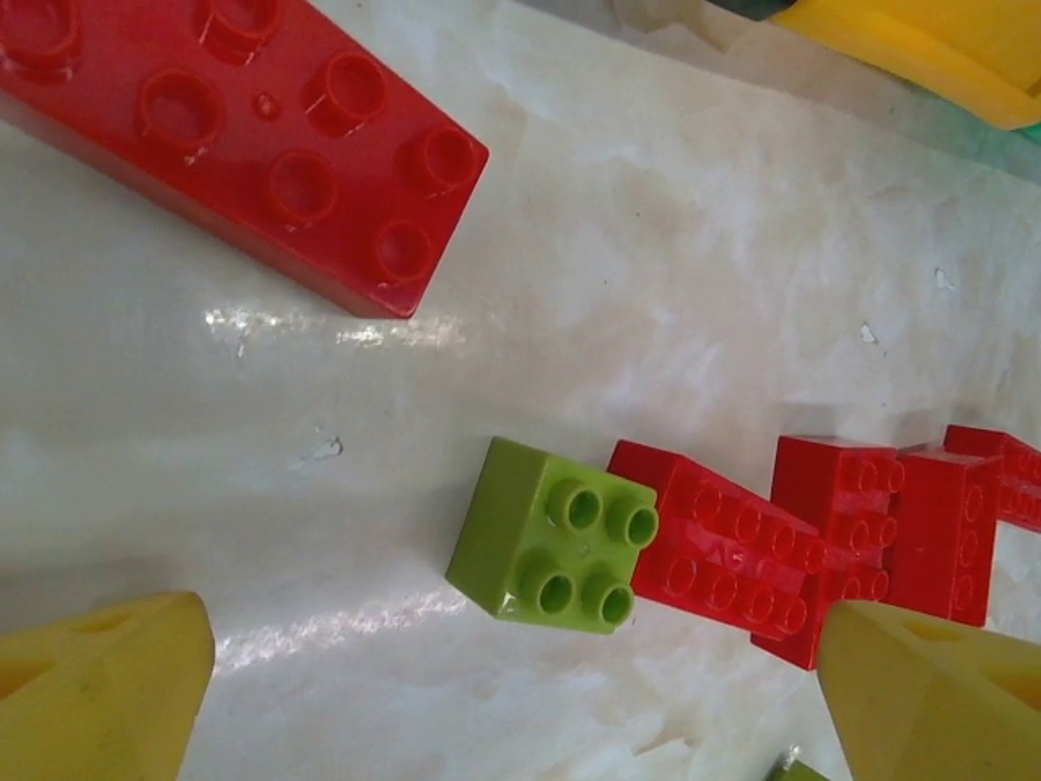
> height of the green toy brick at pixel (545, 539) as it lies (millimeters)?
24
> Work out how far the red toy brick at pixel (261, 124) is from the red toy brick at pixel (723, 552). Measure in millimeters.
125
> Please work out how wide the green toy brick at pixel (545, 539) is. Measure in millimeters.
35
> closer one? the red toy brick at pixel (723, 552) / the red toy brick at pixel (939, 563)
red toy brick at pixel (723, 552)
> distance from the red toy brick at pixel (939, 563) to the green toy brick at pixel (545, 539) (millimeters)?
170
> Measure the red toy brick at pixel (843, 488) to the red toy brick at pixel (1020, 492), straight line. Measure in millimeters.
122
